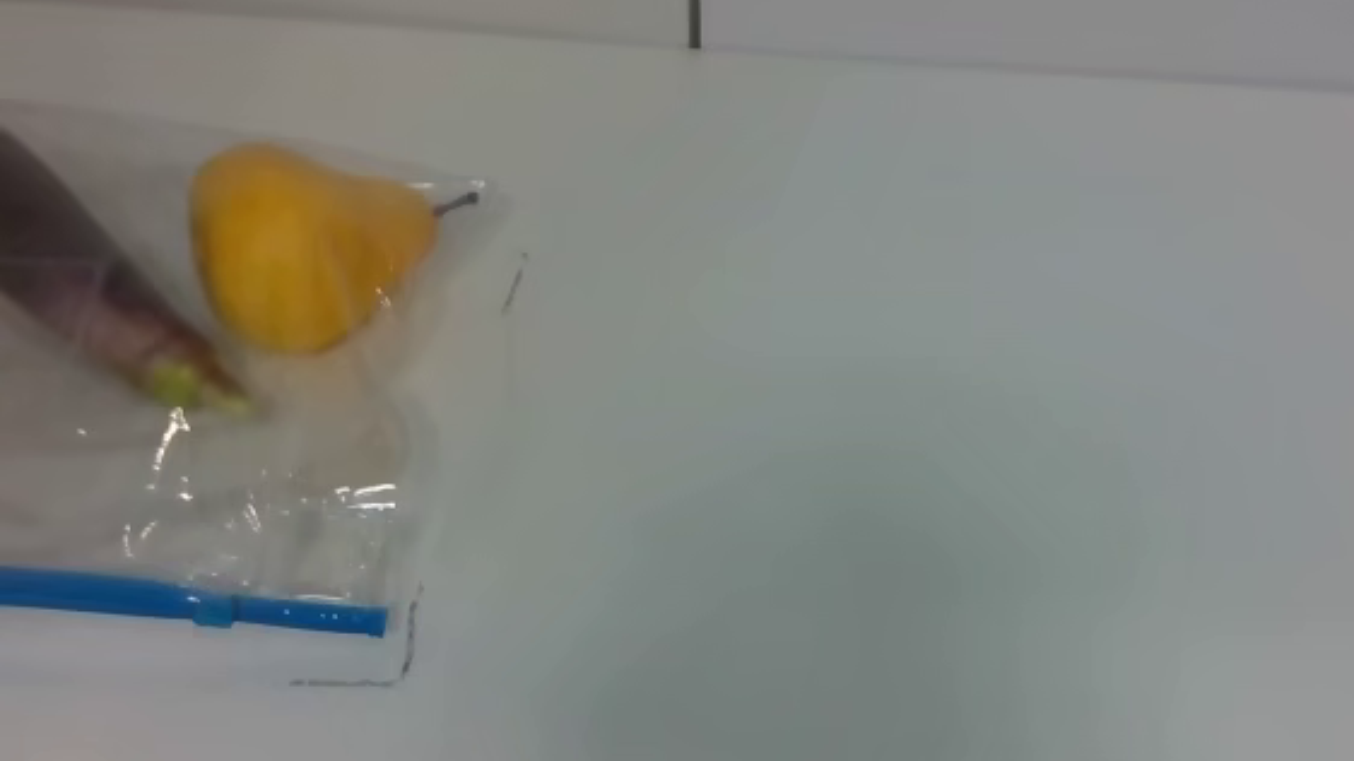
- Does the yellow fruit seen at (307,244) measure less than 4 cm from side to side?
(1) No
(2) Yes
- 1
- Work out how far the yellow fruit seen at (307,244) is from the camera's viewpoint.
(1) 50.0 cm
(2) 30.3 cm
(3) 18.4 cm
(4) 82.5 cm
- 1
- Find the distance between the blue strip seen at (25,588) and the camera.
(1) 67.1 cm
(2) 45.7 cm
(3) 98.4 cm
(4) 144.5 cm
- 2
